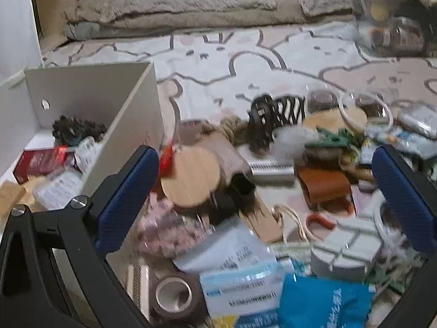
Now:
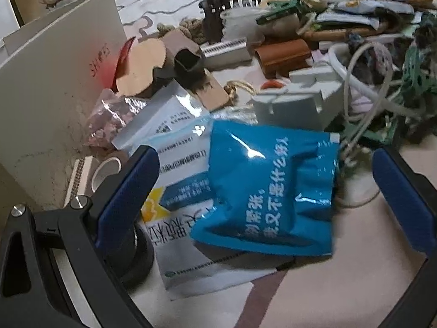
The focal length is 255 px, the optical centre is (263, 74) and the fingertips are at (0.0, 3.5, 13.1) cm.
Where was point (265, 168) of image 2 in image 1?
[325, 312]
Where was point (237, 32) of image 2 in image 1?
[285, 153]
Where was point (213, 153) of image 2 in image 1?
[284, 298]
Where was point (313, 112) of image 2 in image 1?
[361, 272]
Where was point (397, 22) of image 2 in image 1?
[426, 163]
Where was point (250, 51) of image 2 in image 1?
[295, 174]
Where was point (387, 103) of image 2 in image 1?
[412, 264]
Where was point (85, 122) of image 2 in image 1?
[133, 225]
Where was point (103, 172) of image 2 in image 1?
[168, 289]
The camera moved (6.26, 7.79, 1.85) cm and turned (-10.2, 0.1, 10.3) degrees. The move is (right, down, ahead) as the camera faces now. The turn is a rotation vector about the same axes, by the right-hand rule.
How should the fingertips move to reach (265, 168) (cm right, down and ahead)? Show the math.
In image 1: (325, 312)
Lens distortion: too large to triangulate
Estimated depth: about 11.0 cm
Right of the camera = (x - centre x) * depth / focal length = (265 - 263) * 11.0 / 255 = 0.1 cm
Down from the camera = (y - centre y) * depth / focal length = (168 - 74) * 11.0 / 255 = 4.1 cm
From the fingertips = (right, down, depth) - fingertips = (0.1, 4.1, 11.0) - (0.0, 3.5, 13.1) = (0.1, 0.6, -2.1) cm
If I closed now, would that point be between the fingertips? yes
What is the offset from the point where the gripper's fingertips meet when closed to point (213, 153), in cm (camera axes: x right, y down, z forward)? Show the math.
In image 1: (284, 298)
Lens distortion: too large to triangulate
Estimated depth: about 12.3 cm
Right of the camera: about -2.5 cm
Down from the camera: about 4.0 cm
From the fingertips = (right, down, depth) - fingertips = (-2.5, 4.0, 12.3) - (0.0, 3.5, 13.1) = (-2.5, 0.5, -0.8) cm
If I closed now, would that point be between the fingertips? maybe
